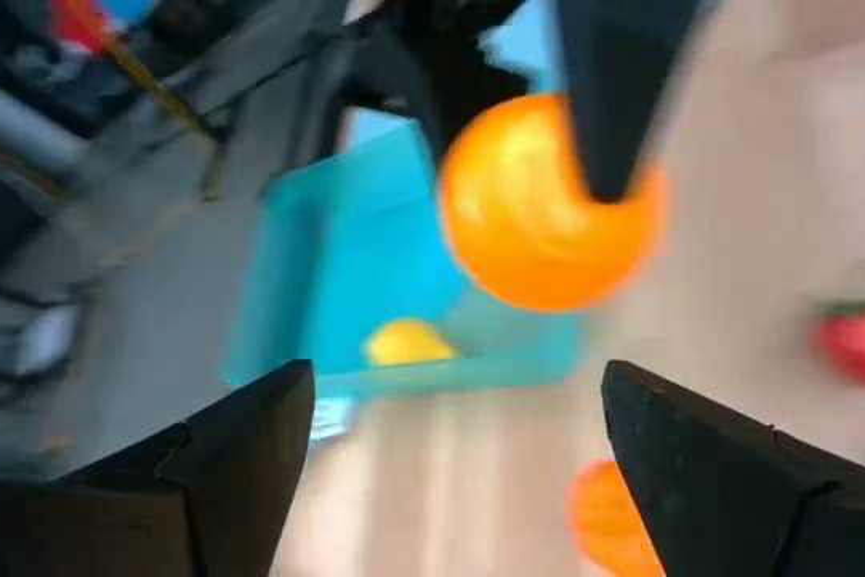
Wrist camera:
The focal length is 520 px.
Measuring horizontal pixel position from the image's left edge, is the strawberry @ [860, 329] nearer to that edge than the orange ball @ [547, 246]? no
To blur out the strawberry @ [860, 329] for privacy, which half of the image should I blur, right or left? right
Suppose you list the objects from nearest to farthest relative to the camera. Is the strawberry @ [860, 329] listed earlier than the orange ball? no
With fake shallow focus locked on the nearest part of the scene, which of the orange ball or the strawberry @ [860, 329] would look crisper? the orange ball
